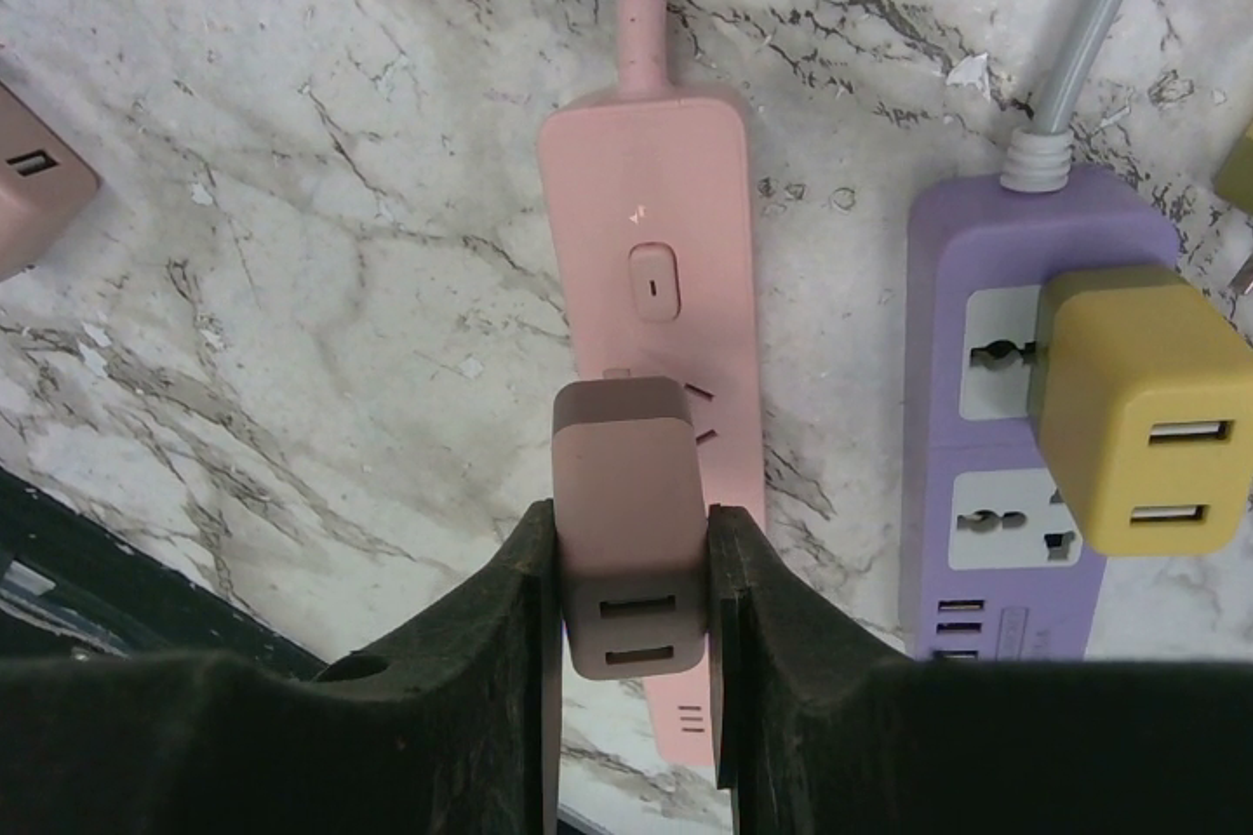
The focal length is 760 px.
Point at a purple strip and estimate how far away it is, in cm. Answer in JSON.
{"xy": [982, 216], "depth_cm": 15.7}
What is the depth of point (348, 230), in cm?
20.0
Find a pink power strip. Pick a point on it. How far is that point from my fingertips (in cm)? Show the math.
Where the fingertips would meet: pixel (646, 516), depth ≈ 14.9 cm
Pink power strip: pixel (648, 261), depth ≈ 16.5 cm
Ahead = object depth − fingertip depth = 16.5 − 14.9 = 1.6 cm
Right of the fingertips ≈ 0.0 cm
Down from the fingertips ≈ -5.3 cm
Total distance = √(ahead² + right² + down²) = √(1.6² + 0.0² + (-5.3)²) = 5.5 cm
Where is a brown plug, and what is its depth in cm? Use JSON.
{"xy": [629, 456], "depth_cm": 13.3}
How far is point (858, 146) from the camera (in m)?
0.175
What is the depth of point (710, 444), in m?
0.193
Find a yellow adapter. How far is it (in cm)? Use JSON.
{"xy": [1156, 409], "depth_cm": 12.2}
